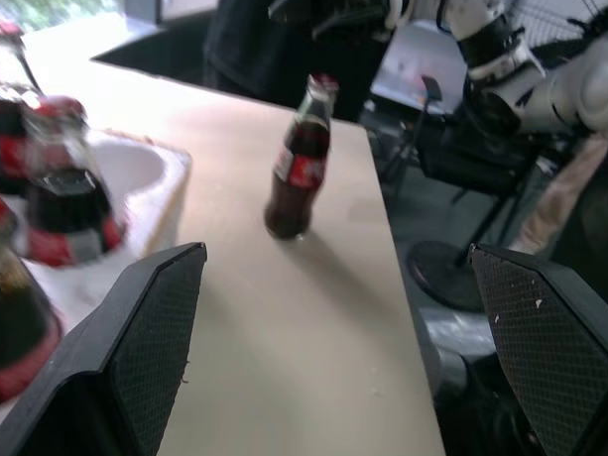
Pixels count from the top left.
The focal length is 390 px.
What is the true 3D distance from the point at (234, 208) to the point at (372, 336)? 0.208 m
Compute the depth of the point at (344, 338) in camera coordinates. 0.351 m
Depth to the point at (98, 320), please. 0.064 m
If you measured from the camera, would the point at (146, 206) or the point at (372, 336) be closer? The point at (146, 206)
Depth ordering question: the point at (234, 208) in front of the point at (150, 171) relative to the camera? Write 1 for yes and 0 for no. 0
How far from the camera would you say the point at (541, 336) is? 0.074 m
